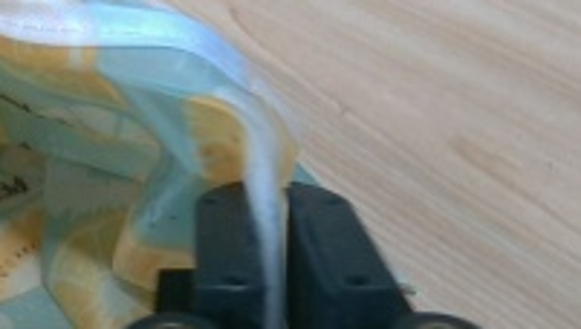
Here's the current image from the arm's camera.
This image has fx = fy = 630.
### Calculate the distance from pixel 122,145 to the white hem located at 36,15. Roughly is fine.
The real-world distance between pixel 122,145 and the white hem located at 36,15 is approximately 4 cm.

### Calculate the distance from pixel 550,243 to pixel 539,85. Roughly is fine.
The real-world distance between pixel 550,243 and pixel 539,85 is approximately 6 cm.

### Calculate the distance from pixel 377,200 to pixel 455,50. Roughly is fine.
The real-world distance between pixel 377,200 and pixel 455,50 is approximately 7 cm.

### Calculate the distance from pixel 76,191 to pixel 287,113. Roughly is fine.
The real-world distance between pixel 76,191 and pixel 287,113 is approximately 7 cm.

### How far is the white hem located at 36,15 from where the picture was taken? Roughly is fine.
Relative to the camera, the white hem located at 36,15 sits at a depth of 12 cm.

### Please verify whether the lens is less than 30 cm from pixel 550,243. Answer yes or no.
yes

